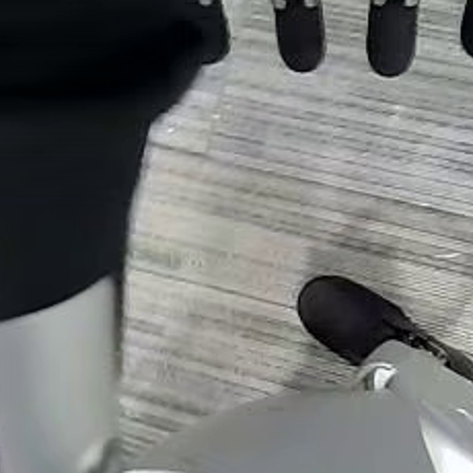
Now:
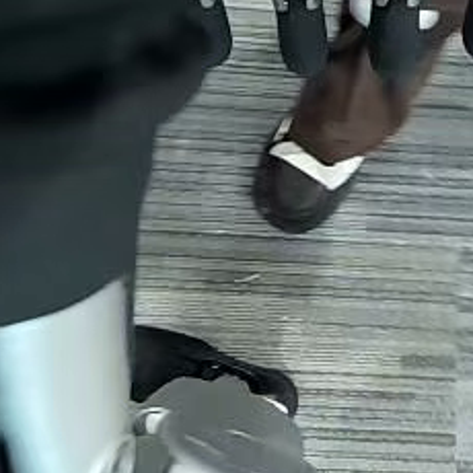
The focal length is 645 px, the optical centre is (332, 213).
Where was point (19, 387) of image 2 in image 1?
moved
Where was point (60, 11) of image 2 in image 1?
on the gripper
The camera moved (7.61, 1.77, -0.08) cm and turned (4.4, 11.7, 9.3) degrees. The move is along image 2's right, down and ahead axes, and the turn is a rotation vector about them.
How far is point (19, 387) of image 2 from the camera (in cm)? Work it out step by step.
Same point in image 1: it moved, so can't triangulate
Estimated depth ≈ 15.8 cm
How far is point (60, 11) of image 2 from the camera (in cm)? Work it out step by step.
Same point in image 1: it moves with the camera, so can't triangulate
Estimated depth ≈ 5.8 cm
